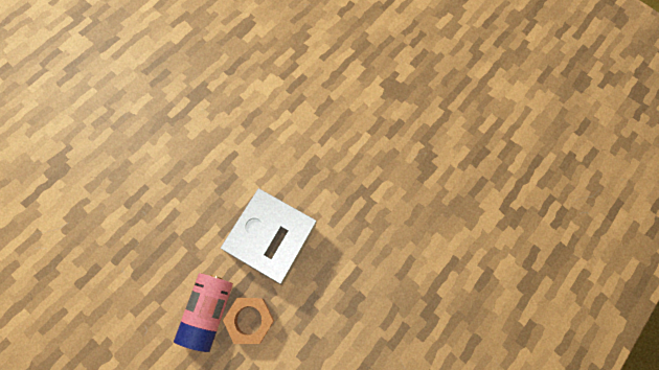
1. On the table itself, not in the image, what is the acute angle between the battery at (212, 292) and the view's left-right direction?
~74 deg
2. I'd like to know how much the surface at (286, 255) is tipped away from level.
~0 deg
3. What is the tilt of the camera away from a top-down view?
~16 deg
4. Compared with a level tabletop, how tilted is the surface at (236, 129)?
~0 deg
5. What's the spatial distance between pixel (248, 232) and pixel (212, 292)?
~2 inches
